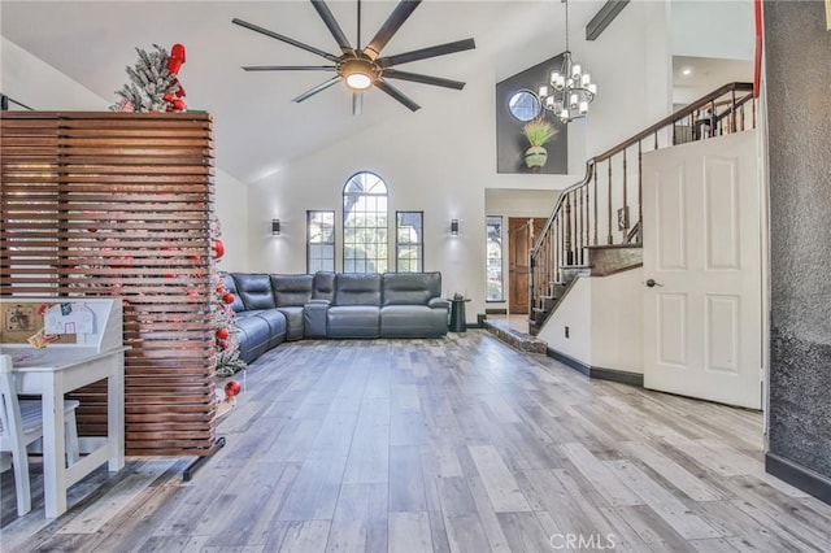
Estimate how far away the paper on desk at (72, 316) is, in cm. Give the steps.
Edge pixels: (43, 318), (95, 318)
True span ≈ 23.5 cm
Apparent span = 95 - 43 = 52 px
Focal length ≈ 370 px
Distance from the camera = focal length * true span / apparent span = 370 * 23.5 / 52 = 167.2 cm
